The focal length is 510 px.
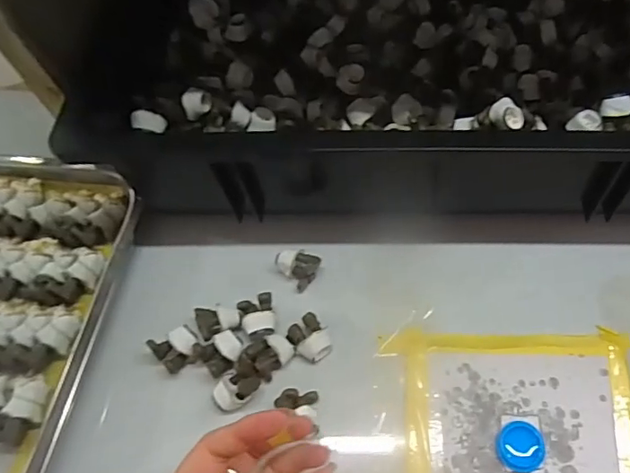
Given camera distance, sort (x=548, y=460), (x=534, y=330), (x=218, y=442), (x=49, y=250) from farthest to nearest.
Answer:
(x=49, y=250) → (x=534, y=330) → (x=548, y=460) → (x=218, y=442)

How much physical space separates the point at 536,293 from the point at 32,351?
33.8 cm

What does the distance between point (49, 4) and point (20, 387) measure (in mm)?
239

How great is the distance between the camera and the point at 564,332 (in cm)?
32.6

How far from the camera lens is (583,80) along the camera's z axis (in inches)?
16.15

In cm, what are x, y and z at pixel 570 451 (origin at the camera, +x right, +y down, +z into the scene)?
(15.9, 13.4, 28.4)

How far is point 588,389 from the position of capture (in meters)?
0.301

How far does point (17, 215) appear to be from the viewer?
418 mm

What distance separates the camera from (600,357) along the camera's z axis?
30.9 centimetres

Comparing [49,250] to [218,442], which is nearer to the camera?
[218,442]

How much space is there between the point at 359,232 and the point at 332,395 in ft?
0.524

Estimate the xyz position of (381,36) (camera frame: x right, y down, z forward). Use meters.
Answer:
(0.063, -0.175, 0.454)

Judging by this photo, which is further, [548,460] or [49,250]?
[49,250]

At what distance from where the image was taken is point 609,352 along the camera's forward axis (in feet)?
1.016

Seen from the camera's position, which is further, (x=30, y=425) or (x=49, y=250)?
(x=49, y=250)

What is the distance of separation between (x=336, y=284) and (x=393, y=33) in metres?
0.235

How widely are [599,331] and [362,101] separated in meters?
0.238

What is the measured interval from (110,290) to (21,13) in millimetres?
175

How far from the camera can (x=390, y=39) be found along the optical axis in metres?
0.452

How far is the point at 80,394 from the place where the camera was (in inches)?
13.50

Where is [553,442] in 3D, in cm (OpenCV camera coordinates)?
(14.9, 12.9, 28.8)

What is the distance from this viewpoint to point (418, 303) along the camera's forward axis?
0.356 metres

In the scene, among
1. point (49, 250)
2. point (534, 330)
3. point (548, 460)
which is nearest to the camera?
point (548, 460)
